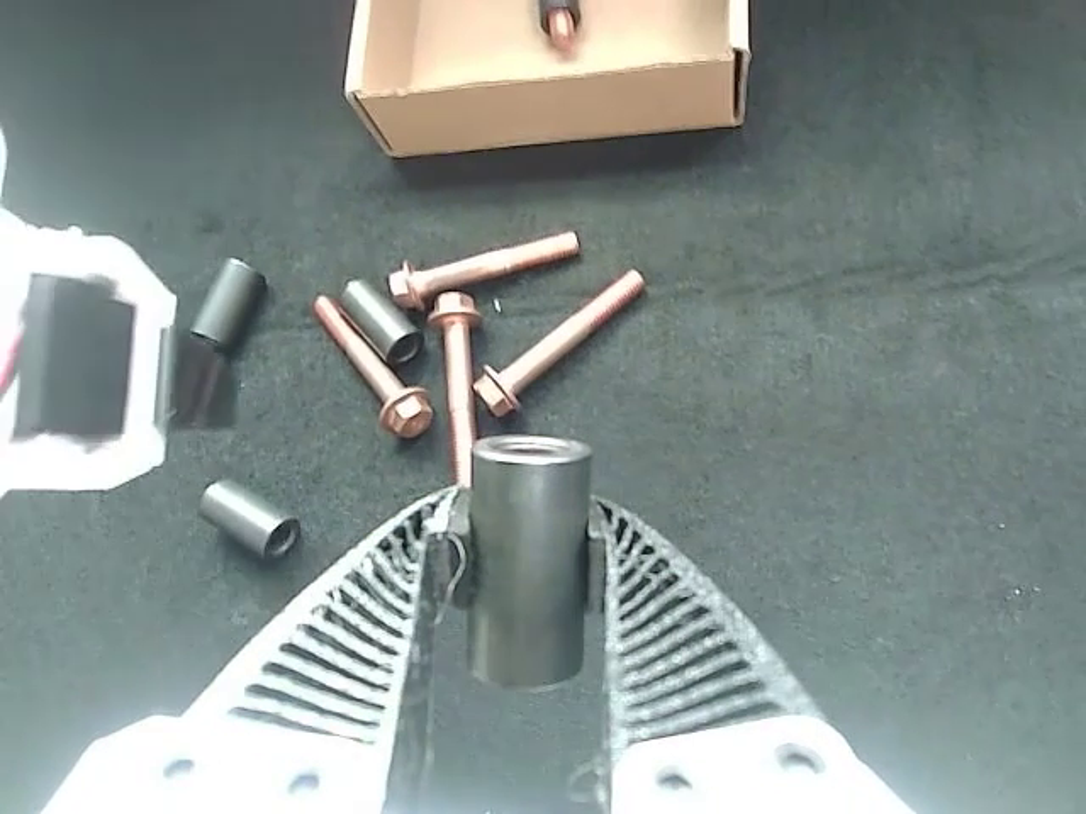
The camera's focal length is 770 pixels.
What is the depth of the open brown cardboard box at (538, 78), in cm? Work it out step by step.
Physical span ≈ 15.7 cm
Opposite edges: (345, 78), (747, 78)
Span in pixels = 747 - 345 = 402 px
Distance from the camera = focal length · physical span / span in pixels = 770 · 15.7 / 402 = 30.1 cm
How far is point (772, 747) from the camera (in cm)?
7.8
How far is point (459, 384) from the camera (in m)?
0.29
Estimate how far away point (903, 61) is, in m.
0.31
